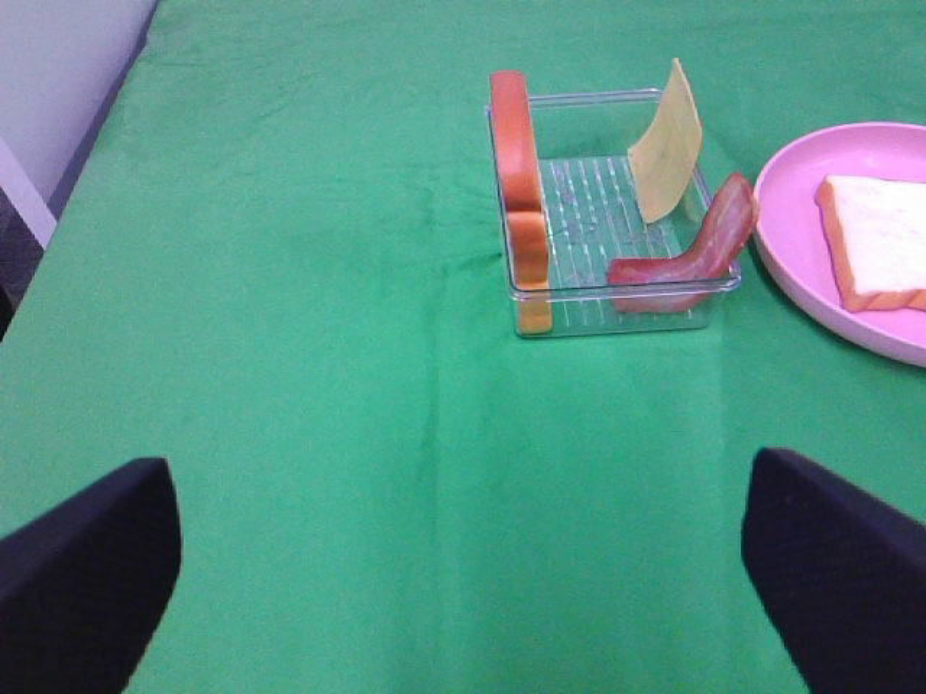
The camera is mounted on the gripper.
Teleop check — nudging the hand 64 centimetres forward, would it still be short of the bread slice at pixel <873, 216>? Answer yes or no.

No.

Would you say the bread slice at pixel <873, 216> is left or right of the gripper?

Right.

